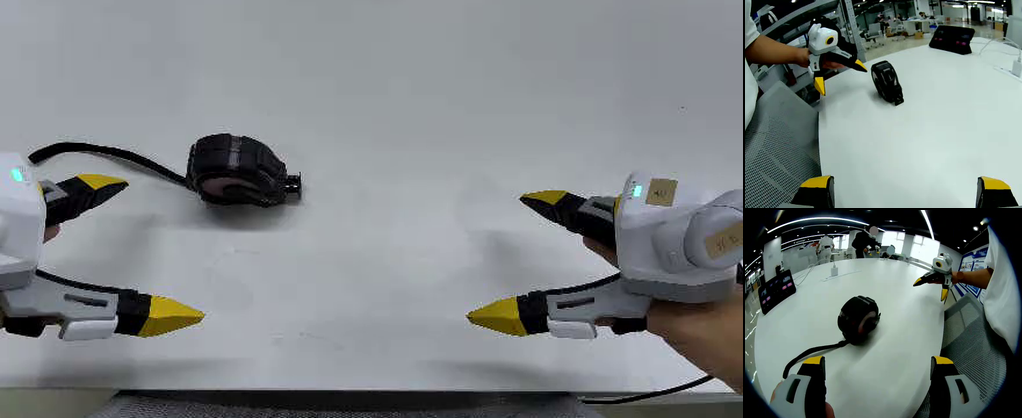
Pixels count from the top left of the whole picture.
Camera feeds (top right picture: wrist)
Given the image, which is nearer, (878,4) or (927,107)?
(927,107)

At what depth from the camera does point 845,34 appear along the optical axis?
1180mm

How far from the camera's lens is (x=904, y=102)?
1.063ft

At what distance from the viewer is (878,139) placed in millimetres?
245

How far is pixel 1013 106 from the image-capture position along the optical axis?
208mm

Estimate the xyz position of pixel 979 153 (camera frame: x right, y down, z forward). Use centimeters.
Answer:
(14.4, 7.6, 16.2)

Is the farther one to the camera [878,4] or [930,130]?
[878,4]

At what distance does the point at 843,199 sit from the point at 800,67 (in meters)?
1.390

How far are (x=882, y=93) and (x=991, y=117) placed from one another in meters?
0.260

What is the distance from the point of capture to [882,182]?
6.71 inches

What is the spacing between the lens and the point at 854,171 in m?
0.197

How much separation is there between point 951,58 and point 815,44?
0.507m

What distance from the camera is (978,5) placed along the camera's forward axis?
140.44 inches

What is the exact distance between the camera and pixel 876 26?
446.0 cm

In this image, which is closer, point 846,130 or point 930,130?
point 930,130

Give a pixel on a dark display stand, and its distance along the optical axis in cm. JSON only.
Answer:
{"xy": [953, 37], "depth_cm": 55.2}

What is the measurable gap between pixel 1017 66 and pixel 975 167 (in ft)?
1.320

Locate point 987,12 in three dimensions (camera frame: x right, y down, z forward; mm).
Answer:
(3843, -3777, 3372)
